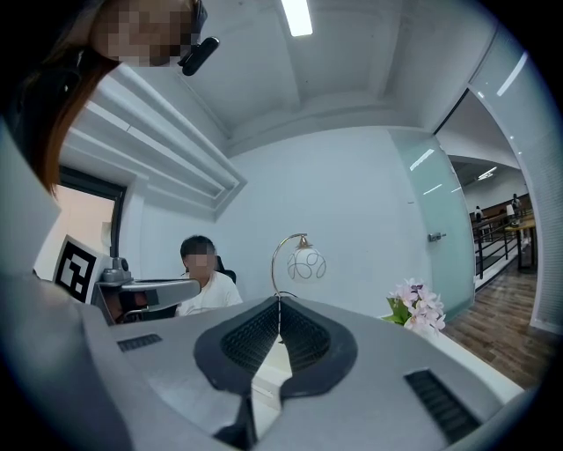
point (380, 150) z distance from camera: 121.0 cm.
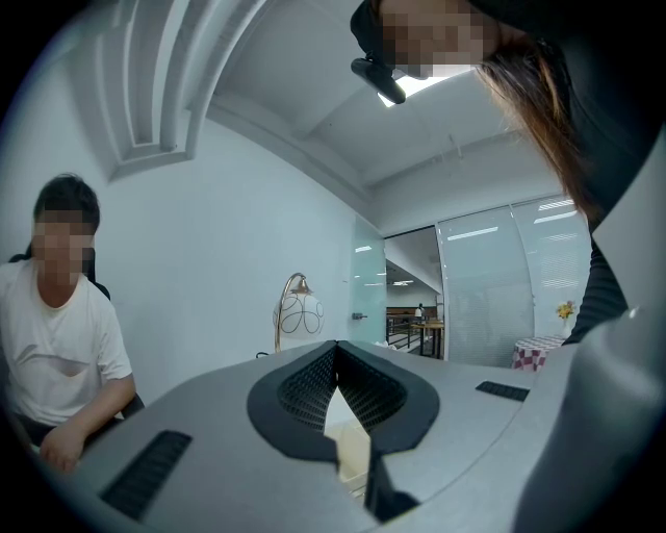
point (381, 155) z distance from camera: 237.2 cm.
